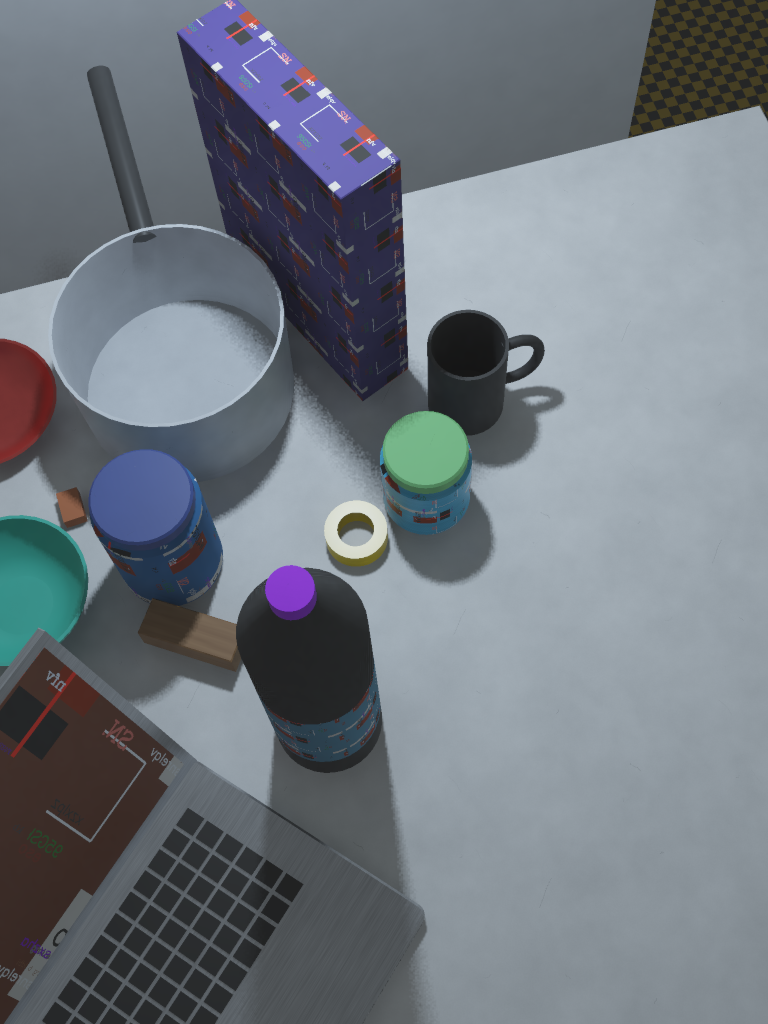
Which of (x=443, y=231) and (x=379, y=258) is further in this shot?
(x=443, y=231)

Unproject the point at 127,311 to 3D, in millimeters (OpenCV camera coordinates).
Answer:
(-240, -188, 1214)

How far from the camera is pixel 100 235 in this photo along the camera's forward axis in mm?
1643

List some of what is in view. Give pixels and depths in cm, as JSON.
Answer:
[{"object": "box", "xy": [304, 193], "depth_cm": 97.1}, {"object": "bottle", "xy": [312, 666], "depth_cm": 82.4}]

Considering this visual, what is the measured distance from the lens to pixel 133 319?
1.23 m

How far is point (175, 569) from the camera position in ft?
3.41

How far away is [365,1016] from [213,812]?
0.637 feet

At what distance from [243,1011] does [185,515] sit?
37.5 cm

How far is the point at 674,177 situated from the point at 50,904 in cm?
87.6

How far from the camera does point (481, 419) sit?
1.15 m

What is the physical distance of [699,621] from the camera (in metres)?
1.09

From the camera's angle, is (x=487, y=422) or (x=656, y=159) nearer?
(x=487, y=422)

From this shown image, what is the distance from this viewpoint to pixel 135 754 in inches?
39.22

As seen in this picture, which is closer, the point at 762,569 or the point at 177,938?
the point at 177,938

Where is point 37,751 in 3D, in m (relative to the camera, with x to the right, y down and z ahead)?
(-0.247, 0.171, 0.925)

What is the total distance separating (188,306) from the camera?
123.2cm

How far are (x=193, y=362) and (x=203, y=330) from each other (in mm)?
35

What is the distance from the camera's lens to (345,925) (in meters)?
0.99
